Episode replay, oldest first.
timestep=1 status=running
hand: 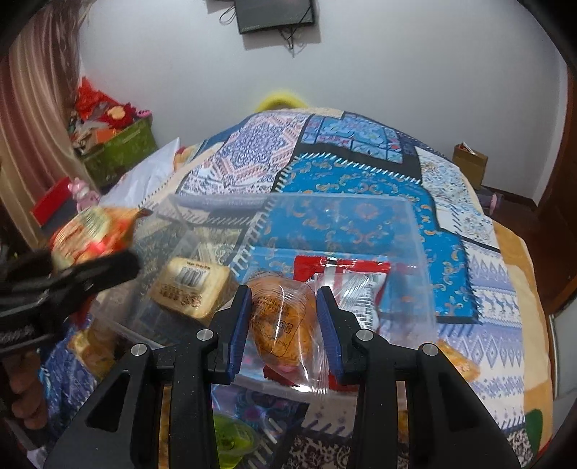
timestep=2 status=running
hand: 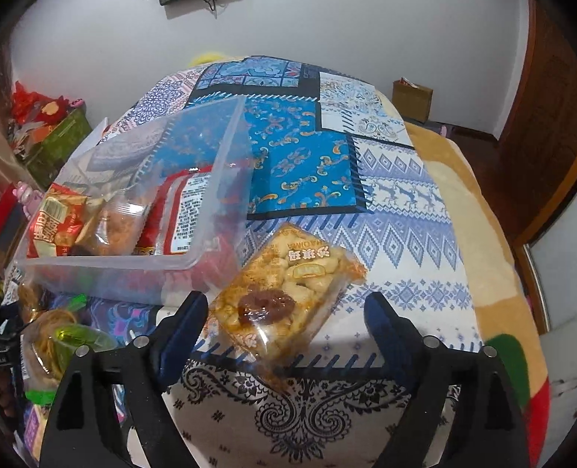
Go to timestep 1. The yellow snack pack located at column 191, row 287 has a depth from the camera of 18 cm.
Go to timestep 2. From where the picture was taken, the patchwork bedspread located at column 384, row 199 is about 17 cm away.
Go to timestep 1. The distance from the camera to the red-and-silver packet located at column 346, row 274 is 18 cm.
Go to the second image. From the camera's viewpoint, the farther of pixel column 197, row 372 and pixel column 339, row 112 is pixel column 339, row 112.
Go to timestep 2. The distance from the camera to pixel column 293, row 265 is 12 cm.
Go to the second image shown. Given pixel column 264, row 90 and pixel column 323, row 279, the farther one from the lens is pixel column 264, row 90.
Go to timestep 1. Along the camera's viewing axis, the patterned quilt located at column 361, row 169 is 33 cm out.
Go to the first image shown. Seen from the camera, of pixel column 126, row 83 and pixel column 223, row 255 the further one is pixel column 126, row 83.
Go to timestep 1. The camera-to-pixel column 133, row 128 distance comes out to 115 cm.
